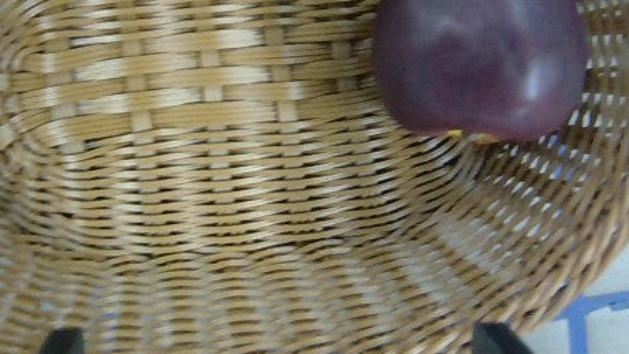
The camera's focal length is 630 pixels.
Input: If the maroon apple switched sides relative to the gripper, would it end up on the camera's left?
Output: yes
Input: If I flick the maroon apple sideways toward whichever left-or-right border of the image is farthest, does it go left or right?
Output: left
